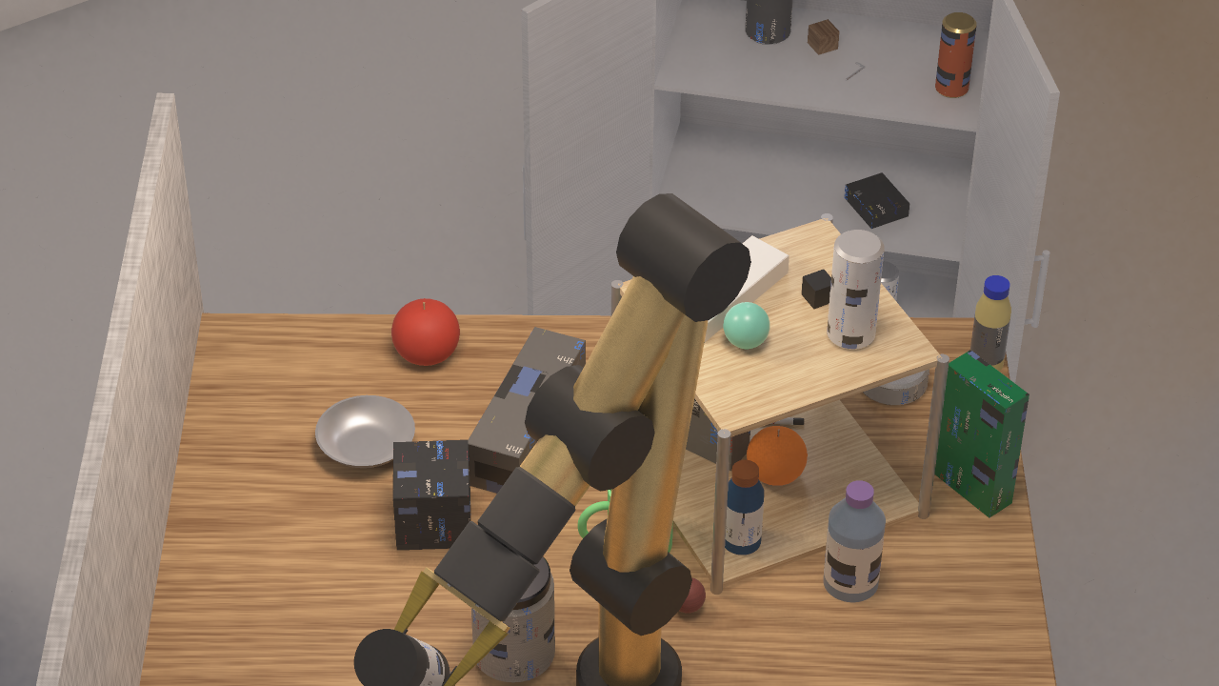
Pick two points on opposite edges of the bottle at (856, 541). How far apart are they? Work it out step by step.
Physical size ≈ 6.0 cm
Edge pixels: (827, 538), (882, 544)
Size in pixels = √((882 - 827)² + (544 - 538)²) = 55 px
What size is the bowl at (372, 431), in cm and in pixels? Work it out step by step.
Physical size ≈ 11.6 cm
Edge pixels: (315, 431), (414, 431)
Size in pixels = 414 - 315 = 99 px
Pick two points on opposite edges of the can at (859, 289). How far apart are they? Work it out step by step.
Physical size ≈ 5.2 cm
Edge pixels: (831, 287), (879, 292)
Size in pixels = √((879 - 831)² + (292 - 287)²) = 48 px
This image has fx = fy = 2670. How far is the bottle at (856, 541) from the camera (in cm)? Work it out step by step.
Depth = focal length × physical size / size in pixels = 2670 × 6.0 / 55 = 291.3 cm
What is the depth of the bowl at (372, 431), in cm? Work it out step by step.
Depth = focal length × physical size / size in pixels = 2670 × 11.6 / 99 = 312.8 cm
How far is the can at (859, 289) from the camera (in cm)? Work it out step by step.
Depth = focal length × physical size / size in pixels = 2670 × 5.2 / 48 = 289.2 cm
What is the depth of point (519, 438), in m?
3.049
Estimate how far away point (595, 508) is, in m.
2.961
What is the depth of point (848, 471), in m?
3.099
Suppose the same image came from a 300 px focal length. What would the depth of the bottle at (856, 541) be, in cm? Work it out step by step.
Depth = focal length × physical size / size in pixels = 300 × 6.0 / 55 = 32.7 cm
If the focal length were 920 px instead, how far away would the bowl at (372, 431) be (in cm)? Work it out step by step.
Depth = focal length × physical size / size in pixels = 920 × 11.6 / 99 = 107.8 cm
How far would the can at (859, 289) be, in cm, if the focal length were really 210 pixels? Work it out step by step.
Depth = focal length × physical size / size in pixels = 210 × 5.2 / 48 = 22.8 cm
